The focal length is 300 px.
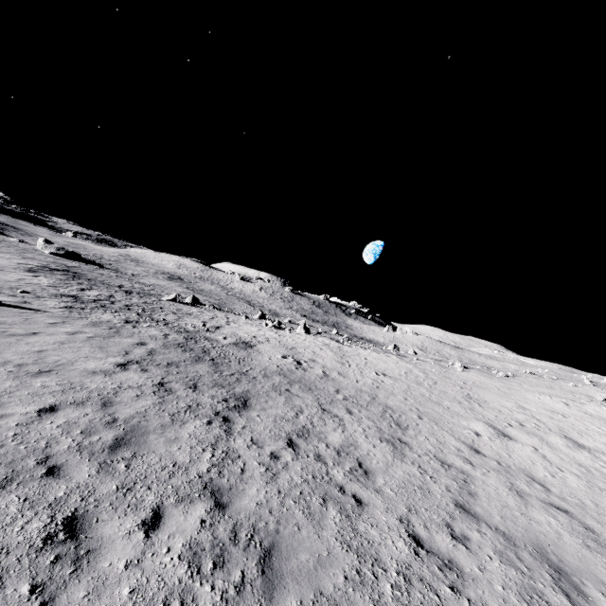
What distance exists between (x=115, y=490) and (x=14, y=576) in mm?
1607

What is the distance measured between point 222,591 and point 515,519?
23.1 feet

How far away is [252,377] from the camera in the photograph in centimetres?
1323

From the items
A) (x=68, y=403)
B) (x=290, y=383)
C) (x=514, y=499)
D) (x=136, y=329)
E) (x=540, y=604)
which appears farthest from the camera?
(x=136, y=329)

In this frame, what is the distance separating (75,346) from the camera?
1145 centimetres

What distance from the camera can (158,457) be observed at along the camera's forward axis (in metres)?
6.25

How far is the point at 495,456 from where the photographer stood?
34.2ft

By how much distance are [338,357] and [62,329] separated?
1613 cm

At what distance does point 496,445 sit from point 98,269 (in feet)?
210

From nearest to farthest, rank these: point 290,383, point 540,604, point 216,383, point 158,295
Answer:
point 540,604
point 216,383
point 290,383
point 158,295

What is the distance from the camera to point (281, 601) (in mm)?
4039

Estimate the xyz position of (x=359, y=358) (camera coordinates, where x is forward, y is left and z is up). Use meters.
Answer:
(23.20, -4.31, -4.24)

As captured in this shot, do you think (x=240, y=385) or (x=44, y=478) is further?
(x=240, y=385)

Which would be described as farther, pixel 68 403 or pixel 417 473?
pixel 417 473

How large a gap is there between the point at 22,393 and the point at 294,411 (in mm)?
7446

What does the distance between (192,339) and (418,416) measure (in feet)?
41.4

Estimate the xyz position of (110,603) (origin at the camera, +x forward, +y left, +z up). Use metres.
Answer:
(3.52, 2.24, -3.49)

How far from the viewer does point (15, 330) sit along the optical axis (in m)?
11.4

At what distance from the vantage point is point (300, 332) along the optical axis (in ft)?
115

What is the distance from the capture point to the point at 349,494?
673cm

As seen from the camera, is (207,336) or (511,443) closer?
(511,443)

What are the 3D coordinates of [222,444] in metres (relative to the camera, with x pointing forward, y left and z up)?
(7.37, 1.95, -3.44)

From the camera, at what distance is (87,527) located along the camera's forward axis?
434 centimetres
